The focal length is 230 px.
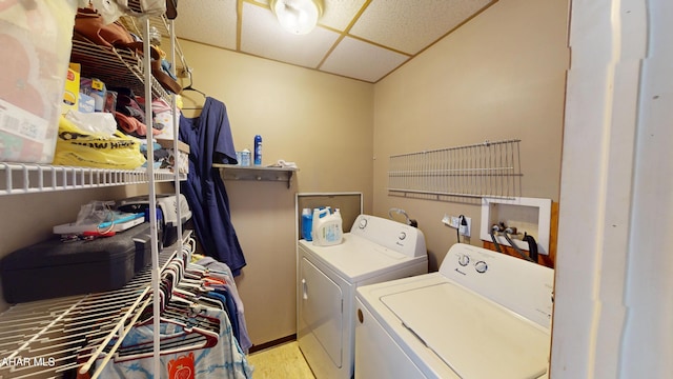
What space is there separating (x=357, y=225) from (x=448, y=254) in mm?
943

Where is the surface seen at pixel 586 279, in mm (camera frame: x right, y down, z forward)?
(308, 111, 283)

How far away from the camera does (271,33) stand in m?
1.65

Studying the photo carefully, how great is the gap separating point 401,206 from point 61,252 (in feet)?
6.48

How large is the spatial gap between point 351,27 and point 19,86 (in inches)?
65.8

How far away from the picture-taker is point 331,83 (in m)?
2.26

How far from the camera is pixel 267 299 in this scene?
207cm

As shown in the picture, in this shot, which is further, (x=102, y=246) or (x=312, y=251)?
(x=312, y=251)

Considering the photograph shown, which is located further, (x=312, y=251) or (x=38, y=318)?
(x=312, y=251)

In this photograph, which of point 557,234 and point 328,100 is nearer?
point 557,234

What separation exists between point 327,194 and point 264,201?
60 centimetres

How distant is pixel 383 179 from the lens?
7.70 feet

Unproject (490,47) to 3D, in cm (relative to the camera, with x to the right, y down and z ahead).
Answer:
(92, -85, 137)

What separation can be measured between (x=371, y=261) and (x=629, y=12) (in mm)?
1442

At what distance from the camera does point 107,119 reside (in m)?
0.55

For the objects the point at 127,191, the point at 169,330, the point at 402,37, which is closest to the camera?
the point at 169,330

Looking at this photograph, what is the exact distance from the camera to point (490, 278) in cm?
116

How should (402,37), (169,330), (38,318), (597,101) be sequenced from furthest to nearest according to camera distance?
(402,37) > (169,330) > (38,318) > (597,101)

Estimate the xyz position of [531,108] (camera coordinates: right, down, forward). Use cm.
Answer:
(101, -42, 119)

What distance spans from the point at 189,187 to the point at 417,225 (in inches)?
68.7

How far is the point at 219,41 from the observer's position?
5.73 feet

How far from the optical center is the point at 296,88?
2.11 m

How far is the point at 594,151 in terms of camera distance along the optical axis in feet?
0.90
